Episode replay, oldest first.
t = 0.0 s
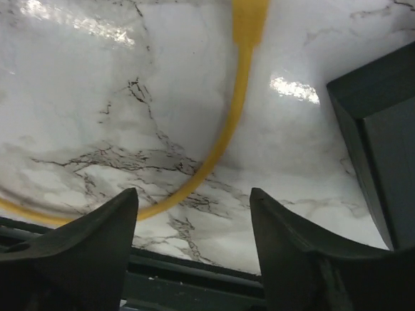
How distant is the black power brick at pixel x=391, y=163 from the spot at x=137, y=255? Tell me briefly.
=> Close to 7.1 inches.
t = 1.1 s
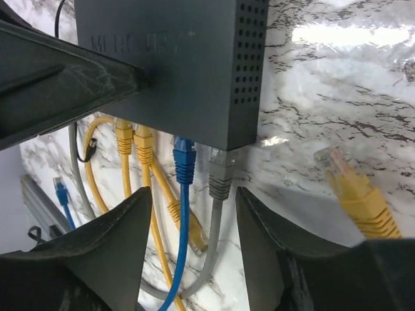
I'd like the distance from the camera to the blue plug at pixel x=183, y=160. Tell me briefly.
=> 6.7 inches or so.
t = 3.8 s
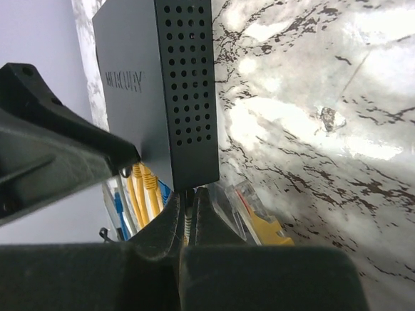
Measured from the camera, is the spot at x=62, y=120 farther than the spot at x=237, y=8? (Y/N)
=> Y
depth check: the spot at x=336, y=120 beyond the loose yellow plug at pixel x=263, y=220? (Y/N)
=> N
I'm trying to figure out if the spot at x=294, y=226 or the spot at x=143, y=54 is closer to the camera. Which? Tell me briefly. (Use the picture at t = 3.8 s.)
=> The spot at x=294, y=226, it seems.
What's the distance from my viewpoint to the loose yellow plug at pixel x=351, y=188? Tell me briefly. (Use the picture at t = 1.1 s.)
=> Looks like 4.1 inches.
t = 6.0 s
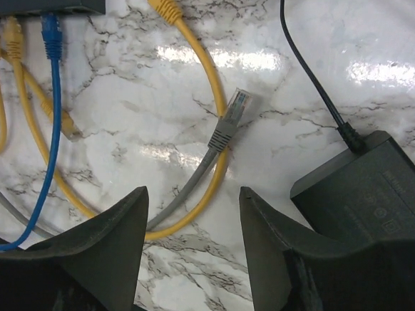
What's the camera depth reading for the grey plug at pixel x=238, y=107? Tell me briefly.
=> Close to 6.9 inches.
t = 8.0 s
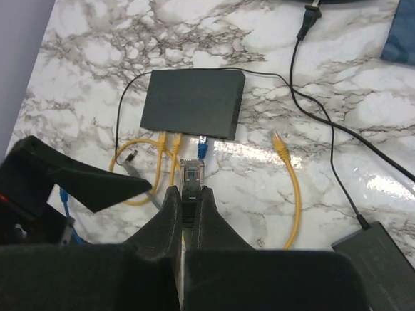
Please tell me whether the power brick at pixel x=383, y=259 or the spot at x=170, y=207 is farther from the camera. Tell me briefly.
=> The more distant is the power brick at pixel x=383, y=259.
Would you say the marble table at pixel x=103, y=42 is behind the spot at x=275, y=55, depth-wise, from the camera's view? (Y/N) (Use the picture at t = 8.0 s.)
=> Y
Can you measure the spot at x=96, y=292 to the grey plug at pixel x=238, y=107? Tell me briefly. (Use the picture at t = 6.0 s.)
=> About 5.1 inches, straight-line.
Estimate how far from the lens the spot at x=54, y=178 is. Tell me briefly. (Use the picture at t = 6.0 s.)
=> The spot at x=54, y=178 sits about 10.2 inches away.
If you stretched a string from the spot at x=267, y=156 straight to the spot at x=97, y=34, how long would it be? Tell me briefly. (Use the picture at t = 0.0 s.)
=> My estimate is 4.1 inches.
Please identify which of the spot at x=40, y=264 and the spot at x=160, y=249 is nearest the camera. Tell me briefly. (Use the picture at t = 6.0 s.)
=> It's the spot at x=40, y=264.
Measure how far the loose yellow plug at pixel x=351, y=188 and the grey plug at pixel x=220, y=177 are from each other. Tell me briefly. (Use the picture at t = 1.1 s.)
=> approx 2.7 inches
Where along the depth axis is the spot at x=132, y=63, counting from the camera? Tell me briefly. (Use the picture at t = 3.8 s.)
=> 5.8 inches from the camera.
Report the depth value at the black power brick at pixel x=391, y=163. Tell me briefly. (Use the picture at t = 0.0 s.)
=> Approximately 4.4 inches.
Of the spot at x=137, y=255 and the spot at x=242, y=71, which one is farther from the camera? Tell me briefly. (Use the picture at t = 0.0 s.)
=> The spot at x=137, y=255 sits farther back.
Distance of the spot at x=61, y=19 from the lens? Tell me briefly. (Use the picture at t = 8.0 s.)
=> It's roughly 24.9 inches from the lens.
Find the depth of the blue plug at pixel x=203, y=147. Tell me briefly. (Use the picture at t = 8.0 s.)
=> I'd estimate 16.3 inches.
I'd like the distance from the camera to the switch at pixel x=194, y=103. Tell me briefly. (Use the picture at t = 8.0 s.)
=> It's 16.7 inches away.
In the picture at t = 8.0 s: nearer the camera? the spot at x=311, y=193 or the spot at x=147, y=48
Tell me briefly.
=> The spot at x=311, y=193 is in front.
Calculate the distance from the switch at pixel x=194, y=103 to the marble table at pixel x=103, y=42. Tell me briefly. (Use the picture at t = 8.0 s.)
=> ~11.0 inches
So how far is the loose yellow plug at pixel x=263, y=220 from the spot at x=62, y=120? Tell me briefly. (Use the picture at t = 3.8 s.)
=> My estimate is 5.8 inches.
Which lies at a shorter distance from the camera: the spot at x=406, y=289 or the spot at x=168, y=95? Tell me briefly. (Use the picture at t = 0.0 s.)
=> The spot at x=406, y=289 is nearer the lens.
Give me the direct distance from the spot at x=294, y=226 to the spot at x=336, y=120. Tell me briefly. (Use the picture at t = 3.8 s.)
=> 1.7 inches or so.
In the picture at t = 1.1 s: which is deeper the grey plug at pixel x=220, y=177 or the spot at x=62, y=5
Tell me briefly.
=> I think the spot at x=62, y=5.
